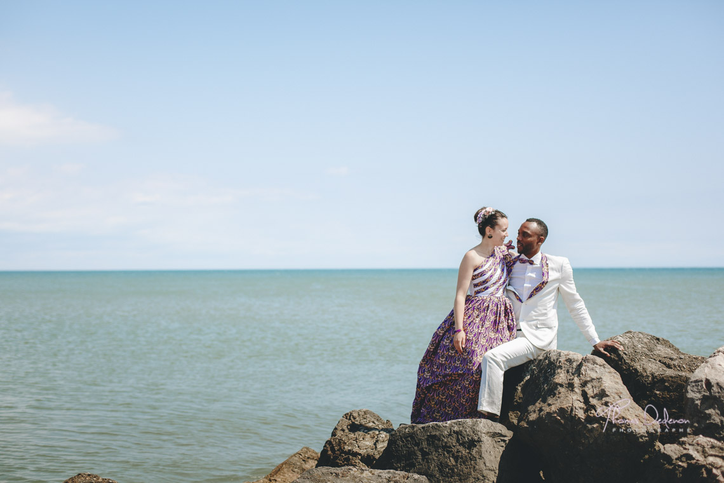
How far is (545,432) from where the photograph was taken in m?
4.49

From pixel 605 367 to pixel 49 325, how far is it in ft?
86.8

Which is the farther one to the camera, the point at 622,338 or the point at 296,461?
the point at 296,461

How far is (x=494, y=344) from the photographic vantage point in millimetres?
5375

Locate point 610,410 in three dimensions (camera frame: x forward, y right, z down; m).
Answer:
(4.30, 1.81, 1.23)

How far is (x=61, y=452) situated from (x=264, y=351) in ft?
32.7

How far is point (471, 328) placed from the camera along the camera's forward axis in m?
5.40

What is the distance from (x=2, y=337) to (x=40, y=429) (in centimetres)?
1404

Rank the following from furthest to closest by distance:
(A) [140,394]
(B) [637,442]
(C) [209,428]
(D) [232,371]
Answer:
(D) [232,371] > (A) [140,394] > (C) [209,428] > (B) [637,442]

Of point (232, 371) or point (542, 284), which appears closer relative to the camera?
point (542, 284)

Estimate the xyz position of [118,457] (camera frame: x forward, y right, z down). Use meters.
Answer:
(8.58, -3.55, 3.14)

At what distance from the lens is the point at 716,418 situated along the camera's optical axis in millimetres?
4074

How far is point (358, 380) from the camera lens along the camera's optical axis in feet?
44.3

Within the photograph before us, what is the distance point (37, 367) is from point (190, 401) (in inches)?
241

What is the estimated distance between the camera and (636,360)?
5.00 m

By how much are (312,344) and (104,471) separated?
473 inches

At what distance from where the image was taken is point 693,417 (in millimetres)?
4227

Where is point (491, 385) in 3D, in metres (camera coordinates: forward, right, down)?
(5.17, 1.14, 1.26)

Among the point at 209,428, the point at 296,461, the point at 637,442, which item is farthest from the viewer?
the point at 209,428

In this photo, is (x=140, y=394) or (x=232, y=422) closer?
(x=232, y=422)

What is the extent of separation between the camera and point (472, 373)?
534 cm

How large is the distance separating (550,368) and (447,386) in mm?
1076

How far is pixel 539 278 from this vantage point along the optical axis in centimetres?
538
